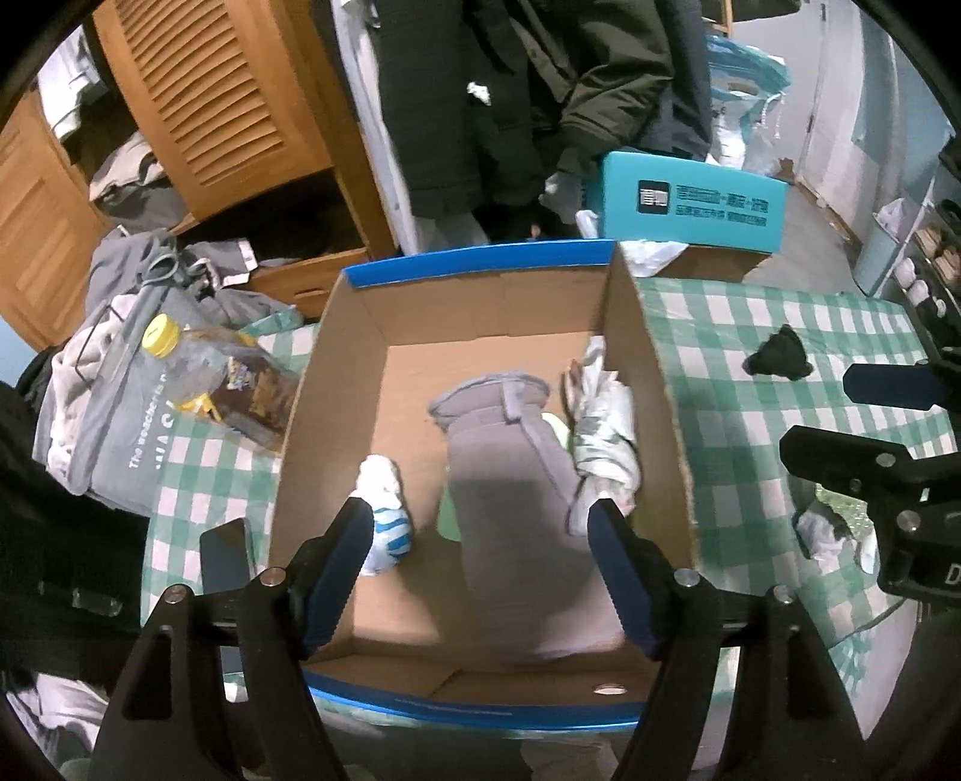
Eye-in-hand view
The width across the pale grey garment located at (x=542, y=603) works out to eight centimetres.
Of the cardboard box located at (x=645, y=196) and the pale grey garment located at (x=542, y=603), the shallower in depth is the pale grey garment.
